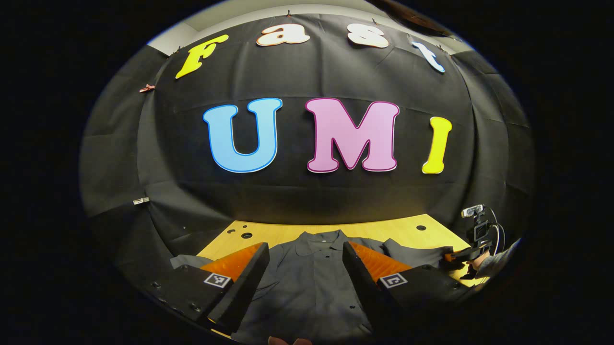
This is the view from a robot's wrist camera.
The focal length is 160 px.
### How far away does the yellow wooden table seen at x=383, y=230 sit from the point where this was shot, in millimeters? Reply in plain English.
617 mm from the camera.

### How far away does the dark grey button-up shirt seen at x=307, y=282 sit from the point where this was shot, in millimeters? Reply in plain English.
361 mm from the camera.

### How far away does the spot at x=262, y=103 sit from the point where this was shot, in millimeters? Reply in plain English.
492 mm from the camera.

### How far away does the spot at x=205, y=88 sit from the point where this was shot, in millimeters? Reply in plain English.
451 mm from the camera.

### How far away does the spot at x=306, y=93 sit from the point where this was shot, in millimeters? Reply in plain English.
483 mm from the camera.

